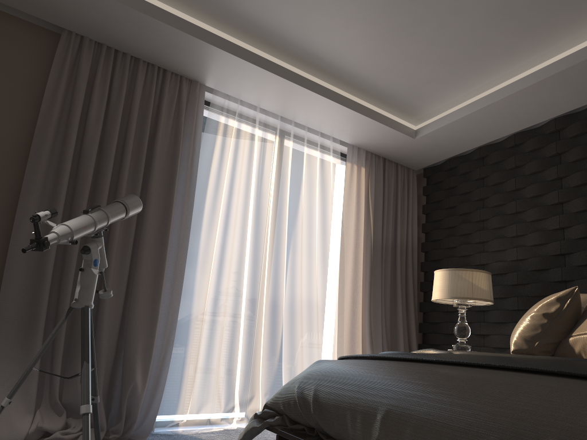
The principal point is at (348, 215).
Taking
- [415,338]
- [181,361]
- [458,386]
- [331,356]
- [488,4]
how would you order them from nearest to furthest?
[458,386], [488,4], [181,361], [331,356], [415,338]

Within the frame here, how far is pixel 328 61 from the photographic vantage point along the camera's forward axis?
12.3 ft

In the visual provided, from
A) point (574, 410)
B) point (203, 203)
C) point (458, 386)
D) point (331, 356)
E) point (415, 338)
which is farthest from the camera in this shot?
point (415, 338)

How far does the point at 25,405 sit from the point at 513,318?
333 cm

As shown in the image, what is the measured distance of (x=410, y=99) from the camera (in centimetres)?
426

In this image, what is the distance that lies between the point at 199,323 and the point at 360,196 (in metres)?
1.94

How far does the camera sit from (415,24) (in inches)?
129

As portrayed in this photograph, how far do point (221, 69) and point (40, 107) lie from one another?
118cm

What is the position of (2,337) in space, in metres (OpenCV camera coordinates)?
(-1.90, 0.67, 2.76)

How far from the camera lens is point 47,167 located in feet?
10.1

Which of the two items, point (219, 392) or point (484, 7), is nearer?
point (484, 7)

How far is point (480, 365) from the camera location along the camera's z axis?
1720 millimetres

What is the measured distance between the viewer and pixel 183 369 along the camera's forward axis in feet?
11.4

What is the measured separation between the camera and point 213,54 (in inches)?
135

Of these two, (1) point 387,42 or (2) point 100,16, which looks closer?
(2) point 100,16

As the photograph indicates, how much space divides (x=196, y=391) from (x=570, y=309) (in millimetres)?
2552

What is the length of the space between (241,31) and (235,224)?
1415mm

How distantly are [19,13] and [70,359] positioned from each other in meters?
2.17

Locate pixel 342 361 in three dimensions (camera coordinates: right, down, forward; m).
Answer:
(-0.03, 0.67, 2.30)

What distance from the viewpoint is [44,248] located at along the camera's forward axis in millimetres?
2236

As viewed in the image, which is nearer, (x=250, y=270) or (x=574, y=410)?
(x=574, y=410)

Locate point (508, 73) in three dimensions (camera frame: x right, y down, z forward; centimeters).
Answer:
(119, -106, 377)

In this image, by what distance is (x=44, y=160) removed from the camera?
3.06 metres
